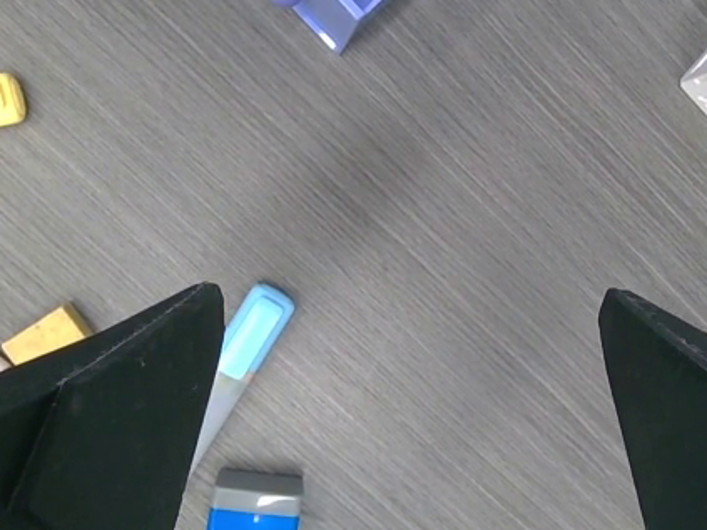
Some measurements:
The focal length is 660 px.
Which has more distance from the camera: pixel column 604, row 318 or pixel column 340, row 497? pixel column 340, row 497
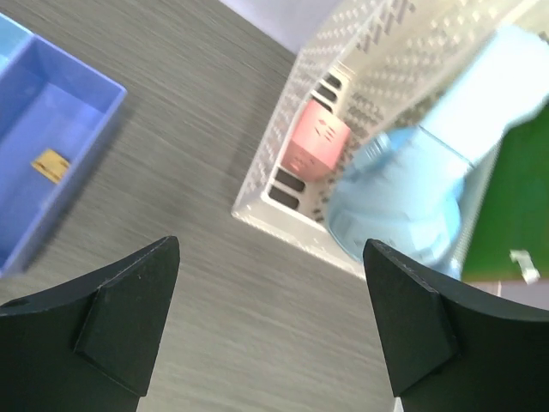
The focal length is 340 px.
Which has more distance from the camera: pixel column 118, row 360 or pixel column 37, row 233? pixel column 37, row 233
